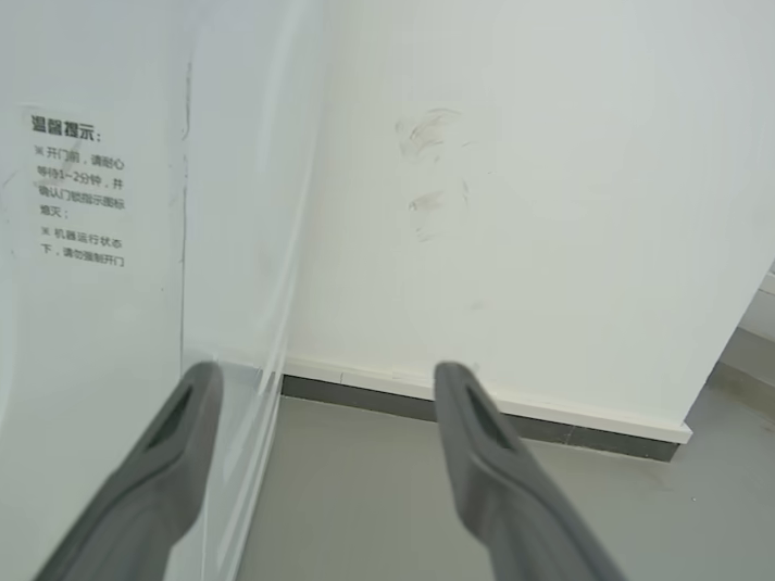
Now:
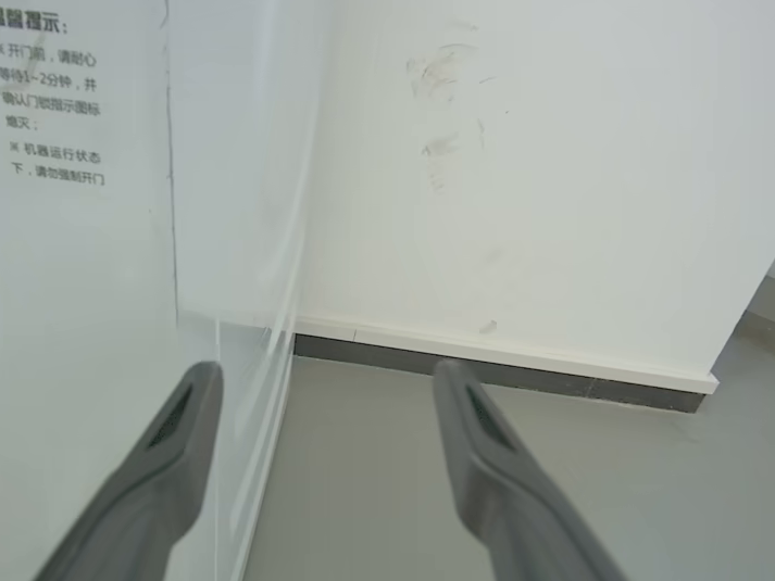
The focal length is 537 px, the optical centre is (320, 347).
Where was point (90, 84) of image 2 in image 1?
[118, 183]
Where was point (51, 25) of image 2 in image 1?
[87, 134]
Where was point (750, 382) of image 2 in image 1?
[724, 432]
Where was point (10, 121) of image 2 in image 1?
[43, 209]
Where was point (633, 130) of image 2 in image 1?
[607, 193]
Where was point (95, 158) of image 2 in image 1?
[117, 243]
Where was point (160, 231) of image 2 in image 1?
[170, 306]
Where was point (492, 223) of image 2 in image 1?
[475, 274]
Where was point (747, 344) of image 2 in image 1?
[720, 395]
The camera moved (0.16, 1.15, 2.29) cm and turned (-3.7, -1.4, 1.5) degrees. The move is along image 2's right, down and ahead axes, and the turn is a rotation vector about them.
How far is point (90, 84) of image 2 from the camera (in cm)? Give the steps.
Same point in image 1: (118, 183)
Lens distortion: small
Corrected for the turn = (118, 183) rotated by (3.7, 1.4, -1.5) degrees = (124, 151)
Parallax in y = 151 - 84 = 67 px
Pixels from centre = 151 - 347 = -196 px
Depth = (focal length * move down - pixels from centre * move ahead) / parallax = (537 * 1.15 - (-196) * 2.29) / 67 = (617.55 - (-448.84)) / 67 = 1066.39 / 67 = 15.9 cm
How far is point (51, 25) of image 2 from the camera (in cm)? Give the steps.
Same point in image 1: (87, 134)
Lens distortion: small
Corrected for the turn = (87, 134) rotated by (3.7, 1.4, -1.5) degrees = (90, 101)
Parallax in y = 101 - 25 = 76 px
Pixels from centre = 101 - 347 = -246 px
Depth = (focal length * move down - pixels from centre * move ahead) / parallax = (537 * 1.15 - (-246) * 2.29) / 76 = (617.55 - (-563.34)) / 76 = 1180.89 / 76 = 15.5 cm
